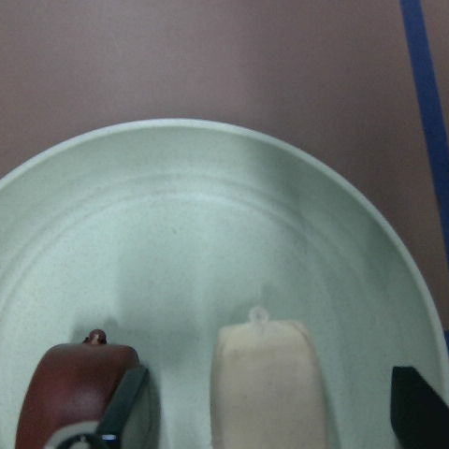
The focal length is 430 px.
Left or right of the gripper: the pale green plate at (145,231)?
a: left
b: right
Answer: a
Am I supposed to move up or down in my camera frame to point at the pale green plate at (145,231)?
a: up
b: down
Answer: a
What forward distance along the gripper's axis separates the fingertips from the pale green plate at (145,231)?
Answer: 3 cm.
